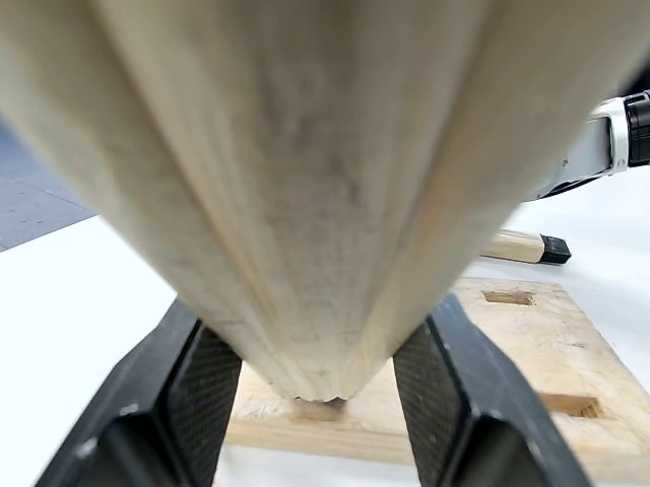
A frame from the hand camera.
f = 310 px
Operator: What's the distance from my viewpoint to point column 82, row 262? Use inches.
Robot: 12 in
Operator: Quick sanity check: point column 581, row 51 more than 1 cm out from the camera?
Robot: Yes
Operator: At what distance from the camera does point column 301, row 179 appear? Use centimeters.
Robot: 4 cm
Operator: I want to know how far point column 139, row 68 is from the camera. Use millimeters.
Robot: 32 mm
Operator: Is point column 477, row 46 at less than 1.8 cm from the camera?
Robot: No
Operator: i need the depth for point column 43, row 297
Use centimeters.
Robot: 27 cm
